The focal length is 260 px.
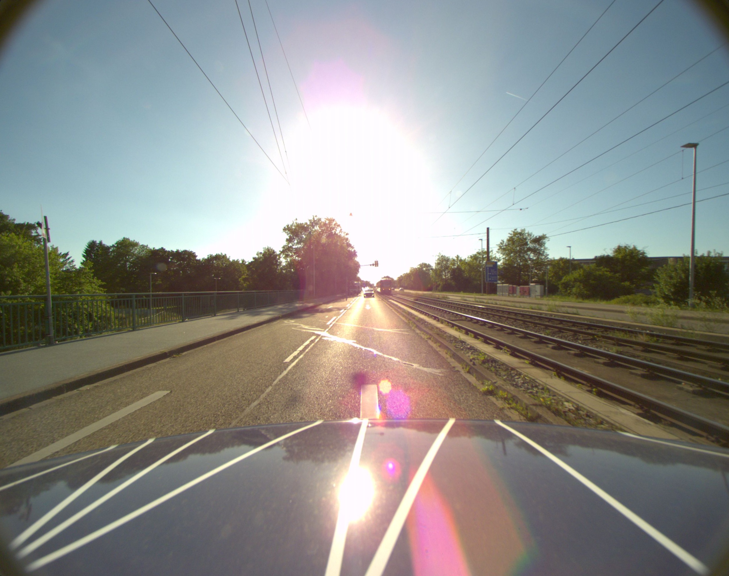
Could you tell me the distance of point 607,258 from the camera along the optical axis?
37.2m

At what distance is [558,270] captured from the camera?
5750 centimetres

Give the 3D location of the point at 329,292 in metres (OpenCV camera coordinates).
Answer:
(-7.87, 0.44, 54.70)

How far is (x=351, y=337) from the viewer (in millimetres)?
8693

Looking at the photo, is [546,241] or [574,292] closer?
[574,292]

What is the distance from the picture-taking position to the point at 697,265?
44.7 ft

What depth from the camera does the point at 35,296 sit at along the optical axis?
921 inches

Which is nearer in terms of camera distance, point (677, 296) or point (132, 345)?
point (132, 345)

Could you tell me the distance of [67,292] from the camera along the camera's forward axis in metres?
26.0

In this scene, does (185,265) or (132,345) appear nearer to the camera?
(132,345)

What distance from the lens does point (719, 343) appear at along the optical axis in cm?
665

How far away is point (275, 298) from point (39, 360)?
17.1m

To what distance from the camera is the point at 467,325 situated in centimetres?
1129

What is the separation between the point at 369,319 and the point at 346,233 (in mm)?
33818

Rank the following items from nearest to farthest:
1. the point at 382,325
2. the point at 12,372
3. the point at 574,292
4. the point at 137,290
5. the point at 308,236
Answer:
the point at 12,372, the point at 382,325, the point at 574,292, the point at 308,236, the point at 137,290

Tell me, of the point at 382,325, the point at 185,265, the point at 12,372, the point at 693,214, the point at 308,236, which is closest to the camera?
the point at 12,372

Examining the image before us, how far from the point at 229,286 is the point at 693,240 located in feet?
275

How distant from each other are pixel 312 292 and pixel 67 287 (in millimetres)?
27374

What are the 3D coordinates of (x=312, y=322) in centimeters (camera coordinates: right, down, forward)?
(-272, 161, 1305)

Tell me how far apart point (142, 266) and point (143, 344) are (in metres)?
73.8

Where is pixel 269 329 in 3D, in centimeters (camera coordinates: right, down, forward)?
(-422, 169, 1117)

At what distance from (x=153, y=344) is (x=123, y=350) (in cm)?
69

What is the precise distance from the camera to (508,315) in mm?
14409
